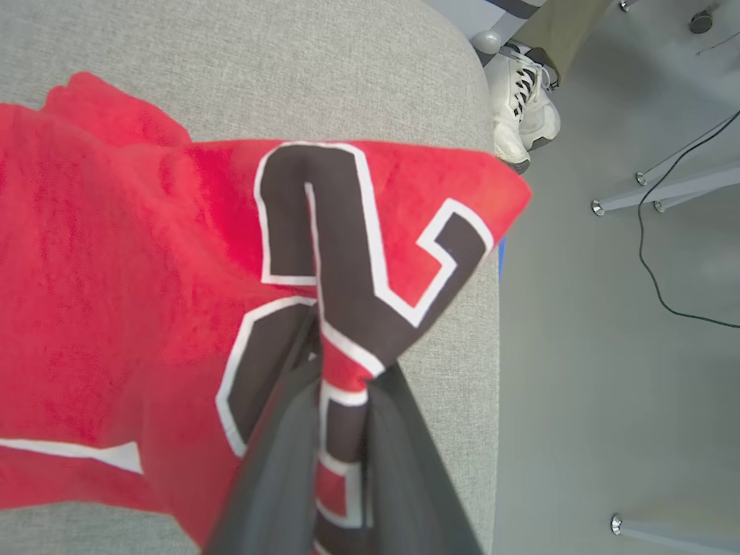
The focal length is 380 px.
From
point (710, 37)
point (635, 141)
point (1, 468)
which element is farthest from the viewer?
point (710, 37)

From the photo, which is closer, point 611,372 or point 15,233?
point 15,233

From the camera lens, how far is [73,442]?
0.458ft

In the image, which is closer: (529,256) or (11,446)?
(11,446)

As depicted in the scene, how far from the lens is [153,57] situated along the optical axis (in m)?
0.196

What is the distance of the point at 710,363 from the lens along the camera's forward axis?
4.219ft

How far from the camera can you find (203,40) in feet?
0.697

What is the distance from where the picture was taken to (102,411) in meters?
0.141

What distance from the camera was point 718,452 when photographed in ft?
3.964

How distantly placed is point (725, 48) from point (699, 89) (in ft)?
1.202

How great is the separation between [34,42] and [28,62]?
0.044ft

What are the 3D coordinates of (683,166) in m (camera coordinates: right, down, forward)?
(0.996, -0.356, 1.283)

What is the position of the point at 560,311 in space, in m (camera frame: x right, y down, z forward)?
(0.517, 0.094, 1.096)

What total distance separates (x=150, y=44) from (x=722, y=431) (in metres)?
1.699

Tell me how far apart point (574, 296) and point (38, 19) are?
123.4 cm

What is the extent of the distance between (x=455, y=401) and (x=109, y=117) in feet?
0.824

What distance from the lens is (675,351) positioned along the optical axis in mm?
1243

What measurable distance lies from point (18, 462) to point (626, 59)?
1.954 m

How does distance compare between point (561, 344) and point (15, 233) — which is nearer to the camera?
point (15, 233)

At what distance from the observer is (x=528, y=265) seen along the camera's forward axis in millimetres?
1065

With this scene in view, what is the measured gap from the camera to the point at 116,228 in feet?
0.469

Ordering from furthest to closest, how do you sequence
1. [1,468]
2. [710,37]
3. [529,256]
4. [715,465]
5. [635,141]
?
[710,37], [635,141], [715,465], [529,256], [1,468]

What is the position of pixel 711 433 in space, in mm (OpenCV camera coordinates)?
(1032, 474, 1217)
